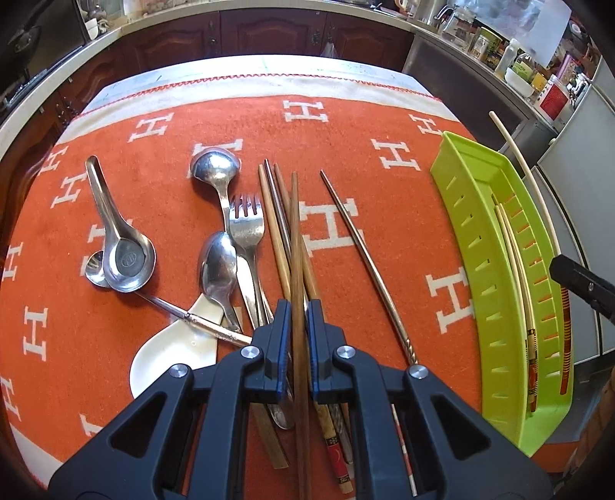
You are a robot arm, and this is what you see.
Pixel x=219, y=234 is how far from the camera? Depth: 141 mm.
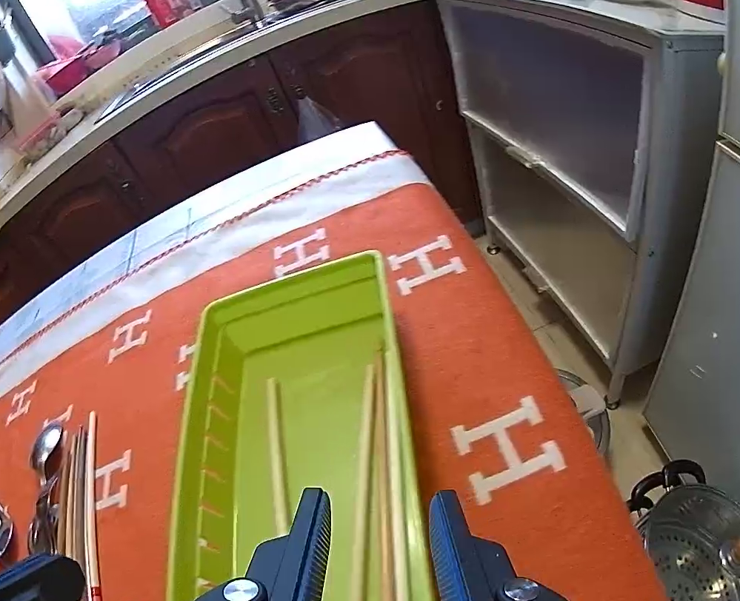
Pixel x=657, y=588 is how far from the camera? Depth: 137 mm.
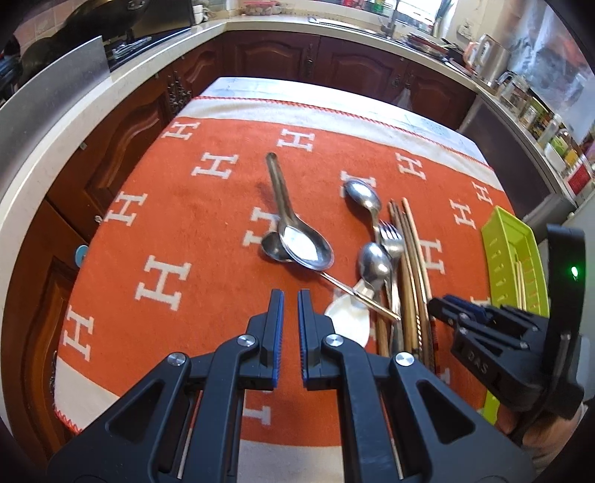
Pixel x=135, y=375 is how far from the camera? Depth: 131 mm.
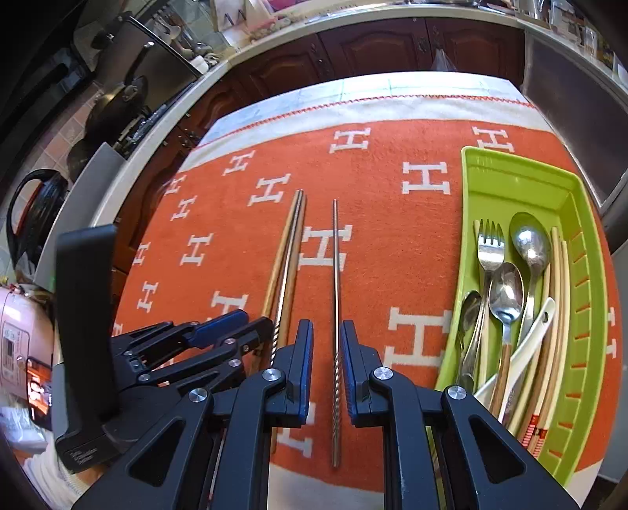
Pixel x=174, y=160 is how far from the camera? Depth: 504 mm.
